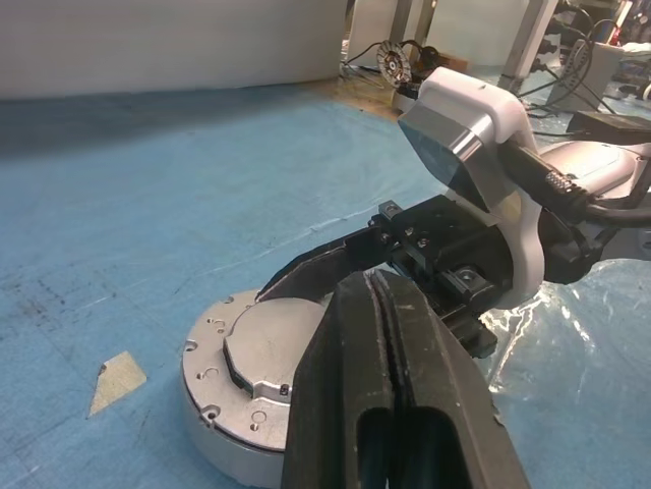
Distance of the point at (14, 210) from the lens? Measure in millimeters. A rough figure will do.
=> From the look of it, the point at (14, 210) is 299 mm from the camera.
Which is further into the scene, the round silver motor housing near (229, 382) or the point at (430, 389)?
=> Comparing the round silver motor housing near (229, 382) with the point at (430, 389), the object at greater depth is the round silver motor housing near (229, 382).
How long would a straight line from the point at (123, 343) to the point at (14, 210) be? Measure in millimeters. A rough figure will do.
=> The segment joining the point at (123, 343) and the point at (14, 210) has a length of 173 mm.
